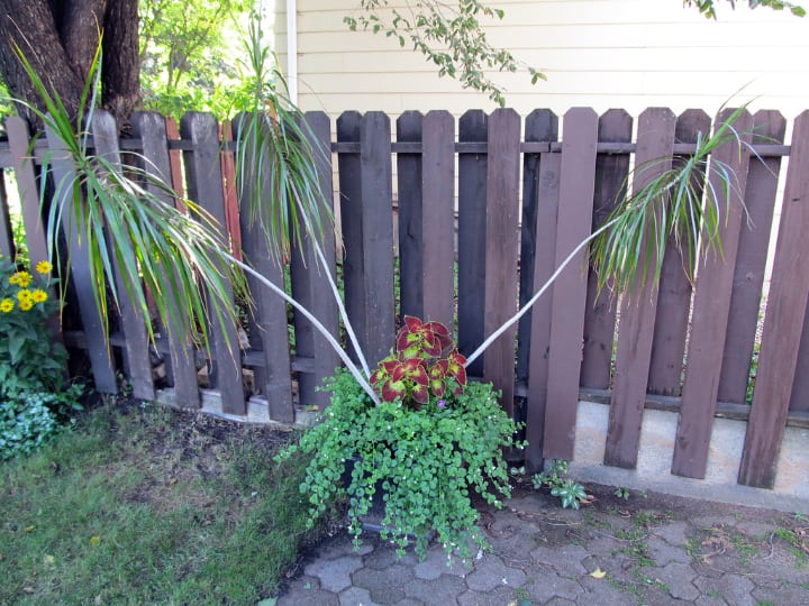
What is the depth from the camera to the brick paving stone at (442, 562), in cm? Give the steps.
Opposite edges: (414, 566), (470, 563)
True size across the view: about 21.4 cm
Apparent size = sqrt((470 - 414)^2 + (566 - 563)^2) = 56 px
Focal length: about 590 px
Depth = focal length * true size / apparent size = 590 * 21.4 / 56 = 225.5 cm
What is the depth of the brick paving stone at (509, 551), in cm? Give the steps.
Opposite edges: (488, 557), (533, 557)
True size across the view: about 17.9 cm
Apparent size = 533 - 488 = 45 px
Depth = focal length * true size / apparent size = 590 * 17.9 / 45 = 234.7 cm
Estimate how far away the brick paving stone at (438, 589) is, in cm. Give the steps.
Opposite edges: (404, 590), (463, 590)
True size across the view: about 21.1 cm
Apparent size = 463 - 404 = 59 px
Depth = focal length * true size / apparent size = 590 * 21.1 / 59 = 211.0 cm
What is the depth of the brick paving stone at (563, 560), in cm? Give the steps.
Opposite edges: (531, 556), (589, 555)
True size across the view: about 22.2 cm
Apparent size = sqrt((589 - 531)^2 + (556 - 555)^2) = 58 px
Depth = focal length * true size / apparent size = 590 * 22.2 / 58 = 225.8 cm
